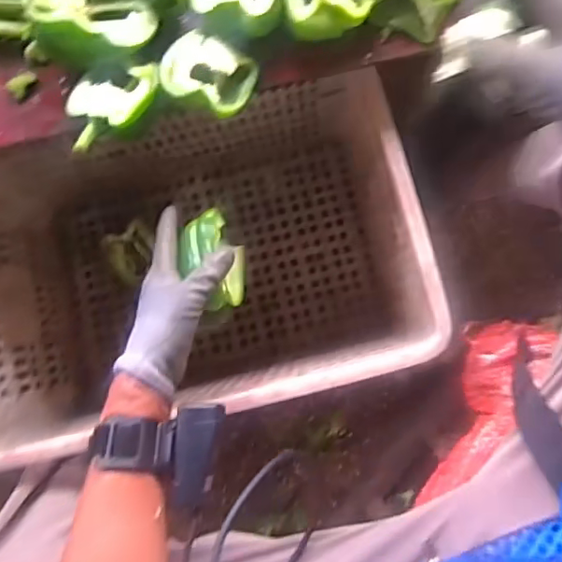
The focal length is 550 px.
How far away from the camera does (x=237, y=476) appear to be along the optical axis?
0.922m

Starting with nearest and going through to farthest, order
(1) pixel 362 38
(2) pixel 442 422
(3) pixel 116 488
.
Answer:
1. (3) pixel 116 488
2. (1) pixel 362 38
3. (2) pixel 442 422

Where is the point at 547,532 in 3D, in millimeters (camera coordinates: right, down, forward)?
(180, 166, 384)

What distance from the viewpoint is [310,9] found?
0.504 metres

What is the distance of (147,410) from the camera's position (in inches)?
17.20

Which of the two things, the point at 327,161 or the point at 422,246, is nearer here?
the point at 422,246

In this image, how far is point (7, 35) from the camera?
604 millimetres

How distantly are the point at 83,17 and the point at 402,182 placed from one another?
0.358m

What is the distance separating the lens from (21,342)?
835 mm

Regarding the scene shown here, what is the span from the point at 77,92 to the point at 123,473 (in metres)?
0.341

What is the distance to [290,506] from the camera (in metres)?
0.906

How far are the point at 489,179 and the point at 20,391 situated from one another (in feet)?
2.347

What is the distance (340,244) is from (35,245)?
1.683 ft

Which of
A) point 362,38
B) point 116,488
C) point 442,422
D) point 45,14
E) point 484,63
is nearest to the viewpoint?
point 484,63

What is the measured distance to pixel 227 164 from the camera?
0.915m

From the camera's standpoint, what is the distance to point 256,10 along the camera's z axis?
502 mm

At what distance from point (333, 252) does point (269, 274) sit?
0.112 m

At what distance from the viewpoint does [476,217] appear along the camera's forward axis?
0.894 m

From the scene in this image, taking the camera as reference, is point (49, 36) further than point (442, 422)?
No

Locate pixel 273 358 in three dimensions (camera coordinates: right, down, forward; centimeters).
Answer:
(-1.0, 12.1, 91.1)

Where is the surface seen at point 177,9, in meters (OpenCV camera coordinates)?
(-0.103, -0.272, 0.527)

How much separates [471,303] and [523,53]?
0.641 m
